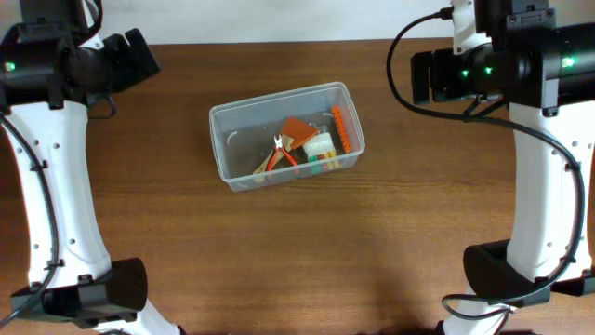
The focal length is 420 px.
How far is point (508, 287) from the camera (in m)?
0.443
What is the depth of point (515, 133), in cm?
41.9
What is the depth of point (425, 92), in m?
0.567
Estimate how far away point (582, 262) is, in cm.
41.7
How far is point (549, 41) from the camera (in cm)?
36.0
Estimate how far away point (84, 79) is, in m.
0.441
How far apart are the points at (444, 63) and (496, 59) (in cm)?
14.2
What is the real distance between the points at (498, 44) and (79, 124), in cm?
44.3
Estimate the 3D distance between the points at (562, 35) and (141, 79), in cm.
49.7
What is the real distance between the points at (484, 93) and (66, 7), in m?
0.481
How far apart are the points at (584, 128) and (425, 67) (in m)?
0.221
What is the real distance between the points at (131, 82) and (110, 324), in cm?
31.4
